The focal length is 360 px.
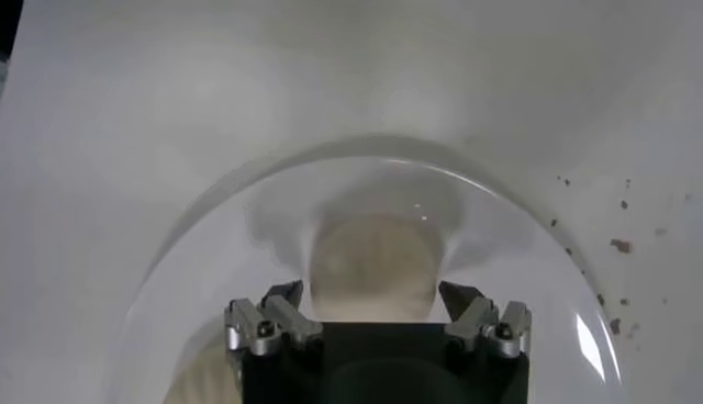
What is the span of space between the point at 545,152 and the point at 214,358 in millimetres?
260

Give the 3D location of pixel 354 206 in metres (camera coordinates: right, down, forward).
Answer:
(-0.001, 0.002, 0.236)

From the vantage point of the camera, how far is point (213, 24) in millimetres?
260

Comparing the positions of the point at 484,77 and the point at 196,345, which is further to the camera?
the point at 484,77

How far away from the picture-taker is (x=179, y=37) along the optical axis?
25.8cm

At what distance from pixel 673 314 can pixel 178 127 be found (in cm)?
37.3

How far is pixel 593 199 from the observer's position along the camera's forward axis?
0.843 ft

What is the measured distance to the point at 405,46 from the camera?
263mm

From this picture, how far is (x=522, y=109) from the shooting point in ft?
0.86

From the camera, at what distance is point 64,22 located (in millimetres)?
257

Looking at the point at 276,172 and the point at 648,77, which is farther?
the point at 648,77

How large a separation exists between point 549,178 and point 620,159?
5.5cm

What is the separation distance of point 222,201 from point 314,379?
157mm

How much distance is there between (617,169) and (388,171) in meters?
0.17

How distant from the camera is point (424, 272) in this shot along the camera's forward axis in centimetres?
23.8

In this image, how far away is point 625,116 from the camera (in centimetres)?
26.3

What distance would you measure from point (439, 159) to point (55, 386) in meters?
0.30

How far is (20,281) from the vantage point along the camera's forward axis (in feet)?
0.79

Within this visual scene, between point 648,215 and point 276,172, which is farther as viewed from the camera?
point 648,215

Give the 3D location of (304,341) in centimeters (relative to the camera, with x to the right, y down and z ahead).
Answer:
(-2.0, 5.5, 14.4)

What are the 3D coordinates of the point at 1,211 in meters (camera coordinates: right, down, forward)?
(-0.241, 0.005, 0.244)
